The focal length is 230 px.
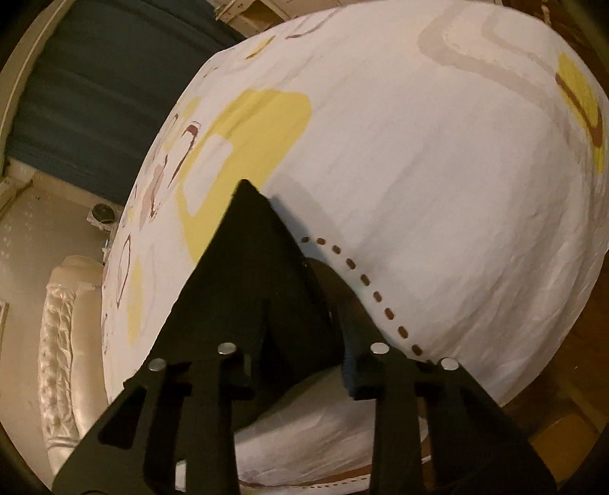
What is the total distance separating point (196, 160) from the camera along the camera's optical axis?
31.9 cm

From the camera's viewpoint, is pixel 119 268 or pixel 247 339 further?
pixel 119 268

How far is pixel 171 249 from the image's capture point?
0.283m

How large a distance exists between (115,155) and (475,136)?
3.220m

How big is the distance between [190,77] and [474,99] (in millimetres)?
3000

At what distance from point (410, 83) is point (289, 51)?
0.746 feet

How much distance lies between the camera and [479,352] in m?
0.062

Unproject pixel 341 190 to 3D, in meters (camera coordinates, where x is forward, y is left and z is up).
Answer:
(0.125, -0.020, 0.030)

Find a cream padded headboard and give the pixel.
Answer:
(64,342)

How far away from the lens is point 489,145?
76mm

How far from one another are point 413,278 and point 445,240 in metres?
0.021

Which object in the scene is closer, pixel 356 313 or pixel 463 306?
pixel 463 306

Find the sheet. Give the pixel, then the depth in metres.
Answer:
[437,171], 0.092 metres

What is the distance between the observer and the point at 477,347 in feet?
0.209

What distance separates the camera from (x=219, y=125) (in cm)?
30.2

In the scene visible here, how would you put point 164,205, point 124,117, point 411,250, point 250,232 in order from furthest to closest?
point 124,117
point 164,205
point 250,232
point 411,250

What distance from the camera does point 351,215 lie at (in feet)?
0.383

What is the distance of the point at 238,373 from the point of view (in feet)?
0.219

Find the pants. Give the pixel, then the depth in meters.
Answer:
(251, 259), 0.138 meters

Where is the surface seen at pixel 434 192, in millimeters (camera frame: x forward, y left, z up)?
(91, -57, 23)
